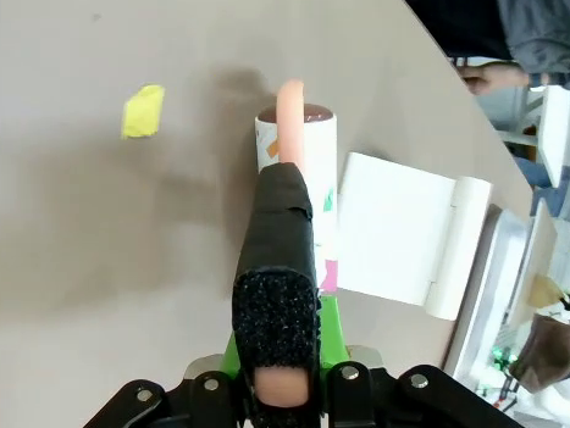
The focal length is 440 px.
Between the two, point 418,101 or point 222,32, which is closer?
point 222,32

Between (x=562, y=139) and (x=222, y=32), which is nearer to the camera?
(x=222, y=32)

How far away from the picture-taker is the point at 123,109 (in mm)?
187

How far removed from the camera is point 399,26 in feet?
1.135

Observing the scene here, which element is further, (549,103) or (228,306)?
(549,103)

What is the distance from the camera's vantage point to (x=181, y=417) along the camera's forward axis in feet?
0.320

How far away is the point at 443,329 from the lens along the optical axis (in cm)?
62.0

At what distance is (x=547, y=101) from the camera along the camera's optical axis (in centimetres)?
106.5

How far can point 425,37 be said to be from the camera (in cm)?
38.7

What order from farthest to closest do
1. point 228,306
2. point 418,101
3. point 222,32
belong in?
point 418,101, point 228,306, point 222,32

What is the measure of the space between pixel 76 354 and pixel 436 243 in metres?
0.257

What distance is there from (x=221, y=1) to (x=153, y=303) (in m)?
0.163

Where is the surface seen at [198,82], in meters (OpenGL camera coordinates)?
(-0.044, 0.067, -0.214)

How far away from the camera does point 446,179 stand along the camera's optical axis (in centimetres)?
32.1

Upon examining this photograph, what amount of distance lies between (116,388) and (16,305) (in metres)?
0.077

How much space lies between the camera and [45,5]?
0.147 meters

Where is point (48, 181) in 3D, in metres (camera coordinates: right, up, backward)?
(-0.100, 0.014, -0.167)

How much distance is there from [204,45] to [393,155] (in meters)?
0.221

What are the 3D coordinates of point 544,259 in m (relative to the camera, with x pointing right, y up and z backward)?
(1.638, -0.282, -2.441)

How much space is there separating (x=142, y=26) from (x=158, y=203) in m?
0.086

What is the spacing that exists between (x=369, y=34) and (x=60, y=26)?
0.765 feet

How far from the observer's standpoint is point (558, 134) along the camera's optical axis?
1.330 metres

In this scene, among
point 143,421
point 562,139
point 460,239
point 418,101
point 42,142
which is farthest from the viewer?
point 562,139
